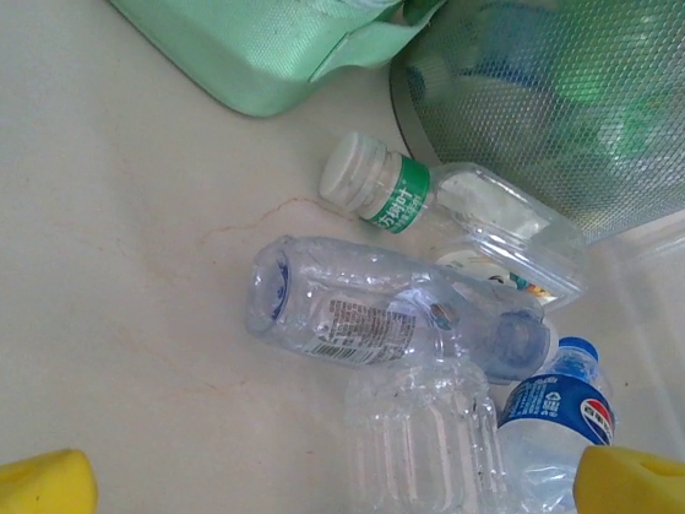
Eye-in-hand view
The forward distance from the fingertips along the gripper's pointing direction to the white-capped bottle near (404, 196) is 18 centimeters.
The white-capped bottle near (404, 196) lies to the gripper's right.
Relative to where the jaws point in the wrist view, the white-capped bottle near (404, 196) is 1 centimeter up.
